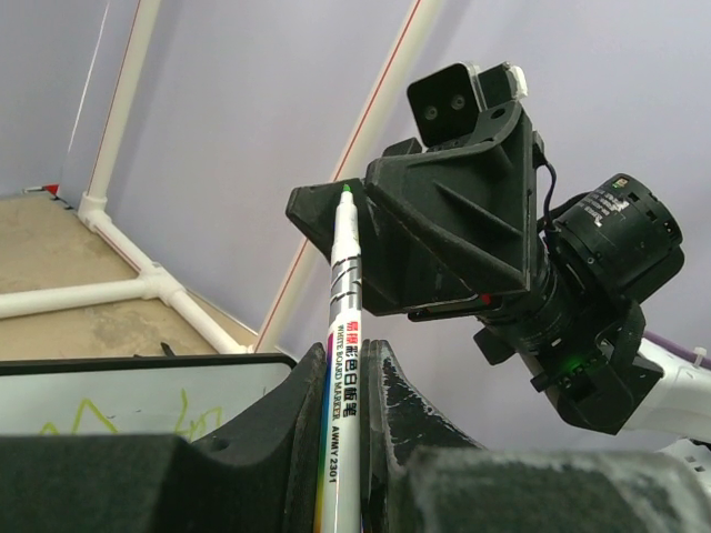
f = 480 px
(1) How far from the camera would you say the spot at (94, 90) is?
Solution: The camera is 30.1 inches from the spot at (94, 90).
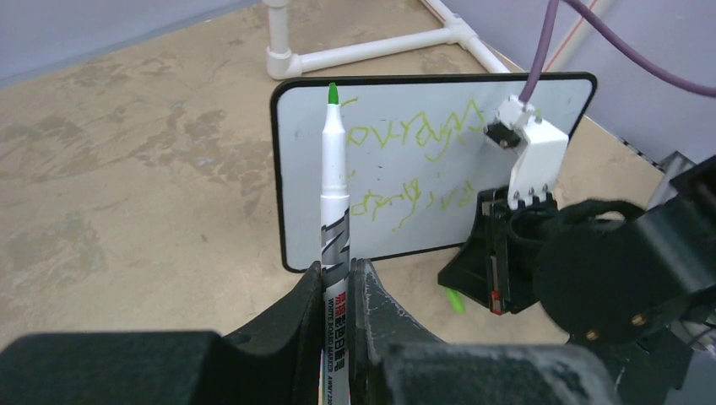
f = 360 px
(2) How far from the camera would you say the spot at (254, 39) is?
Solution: The camera is 23.2 inches from the spot at (254, 39).
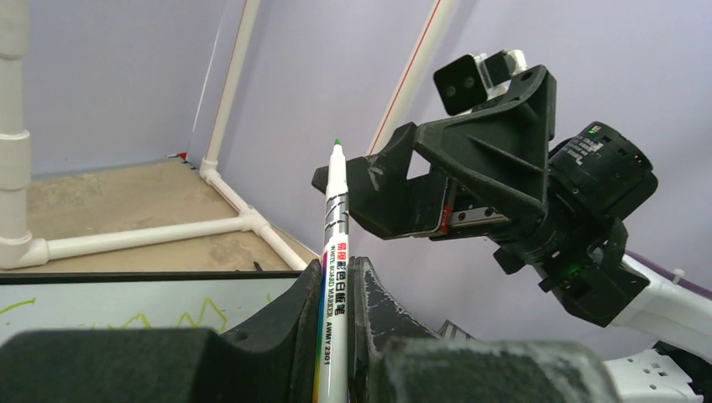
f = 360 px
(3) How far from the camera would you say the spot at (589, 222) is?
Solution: The camera is 10.7 inches from the spot at (589, 222).
